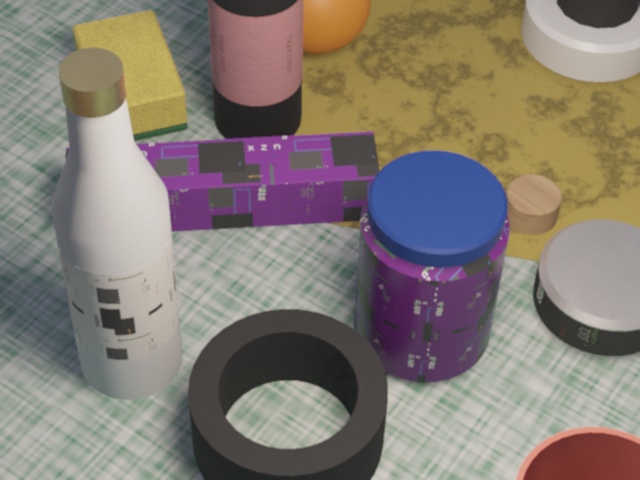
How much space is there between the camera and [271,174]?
0.872 m

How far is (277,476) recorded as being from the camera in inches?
28.67

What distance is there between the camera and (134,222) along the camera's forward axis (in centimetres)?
70.5

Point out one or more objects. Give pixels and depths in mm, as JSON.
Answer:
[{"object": "box", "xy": [265, 179], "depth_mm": 869}]

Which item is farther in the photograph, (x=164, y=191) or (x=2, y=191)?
(x=2, y=191)

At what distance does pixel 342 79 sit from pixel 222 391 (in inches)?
11.55

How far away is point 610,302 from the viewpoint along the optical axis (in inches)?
32.28

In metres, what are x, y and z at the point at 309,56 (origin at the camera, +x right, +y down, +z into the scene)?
(-0.007, -0.131, 1.002)

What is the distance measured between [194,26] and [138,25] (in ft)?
0.210

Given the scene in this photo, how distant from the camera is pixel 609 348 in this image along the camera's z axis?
826 millimetres

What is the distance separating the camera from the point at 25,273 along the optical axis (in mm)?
871

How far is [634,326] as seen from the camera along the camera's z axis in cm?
81.3

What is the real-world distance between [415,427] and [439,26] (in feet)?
1.132

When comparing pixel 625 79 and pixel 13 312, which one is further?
pixel 625 79

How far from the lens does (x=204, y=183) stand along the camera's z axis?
0.866m

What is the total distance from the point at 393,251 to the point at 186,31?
0.342 m

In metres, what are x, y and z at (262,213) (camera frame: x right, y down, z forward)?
(-0.036, -0.017, 0.887)

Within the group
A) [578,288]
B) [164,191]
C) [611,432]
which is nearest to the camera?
[611,432]
